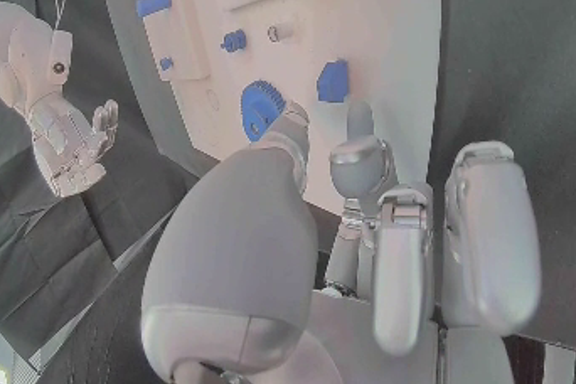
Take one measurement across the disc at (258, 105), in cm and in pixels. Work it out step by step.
True size ≈ 4.4 cm
Opposite edges: (242, 126), (273, 87)
Apparent size = √((273 - 242)² + (126 - 87)²) = 50 px
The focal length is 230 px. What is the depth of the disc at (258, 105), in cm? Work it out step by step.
Distance = focal length · true size / apparent size = 230 · 4.4 / 50 = 20.2 cm
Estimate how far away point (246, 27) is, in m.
0.175
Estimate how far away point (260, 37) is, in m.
0.173
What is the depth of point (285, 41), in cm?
16.0
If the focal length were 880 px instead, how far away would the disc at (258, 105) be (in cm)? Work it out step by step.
Distance = focal length · true size / apparent size = 880 · 4.4 / 50 = 77.4 cm
